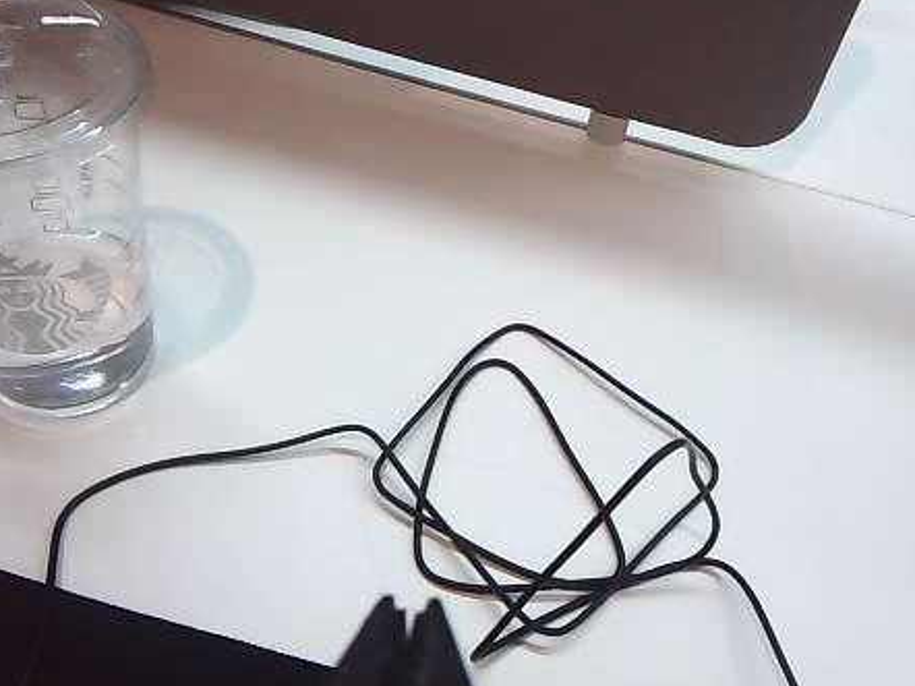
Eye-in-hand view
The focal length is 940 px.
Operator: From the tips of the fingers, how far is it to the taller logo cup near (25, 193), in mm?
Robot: 243
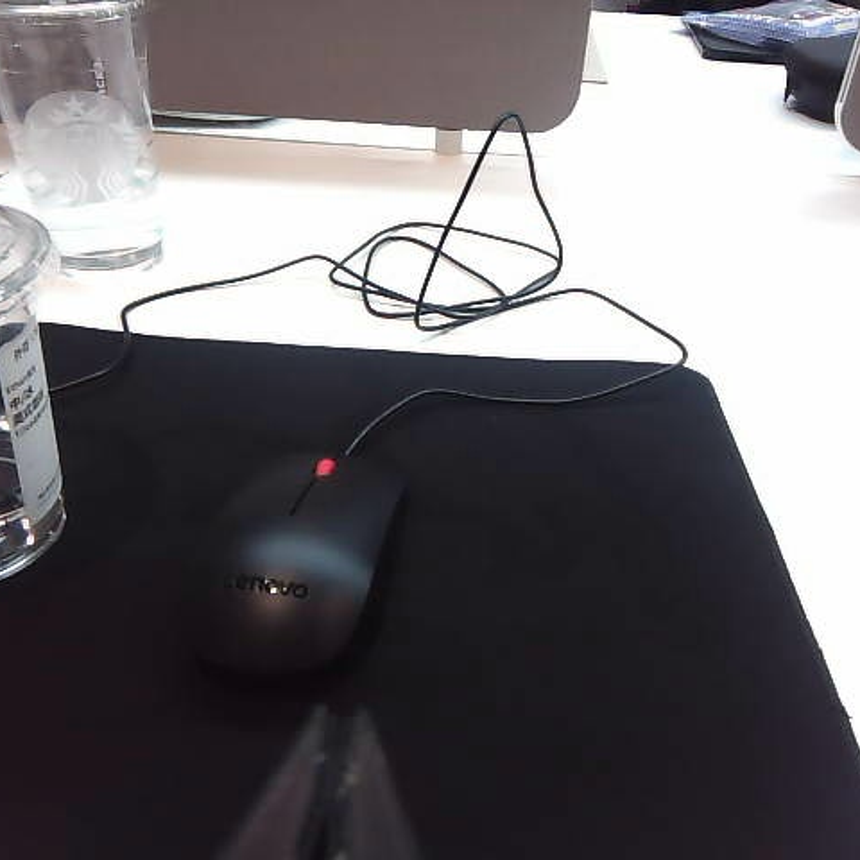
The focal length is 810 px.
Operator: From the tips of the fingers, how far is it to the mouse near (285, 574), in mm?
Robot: 154
